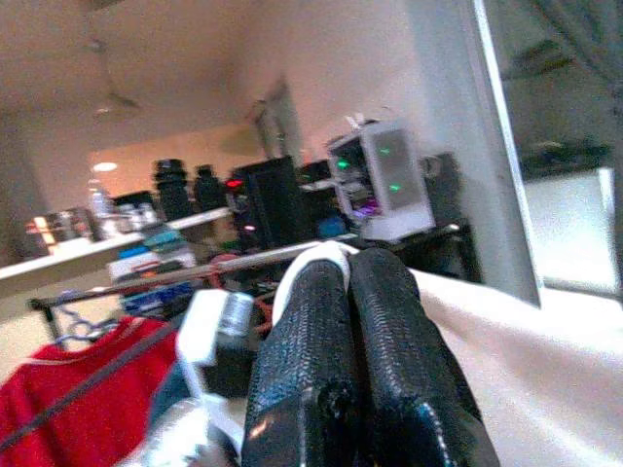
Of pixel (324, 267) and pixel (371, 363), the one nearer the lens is pixel (371, 363).
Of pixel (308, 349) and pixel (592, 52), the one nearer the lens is pixel (308, 349).
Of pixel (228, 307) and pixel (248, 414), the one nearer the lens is pixel (248, 414).
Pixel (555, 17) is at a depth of 1169 millimetres.
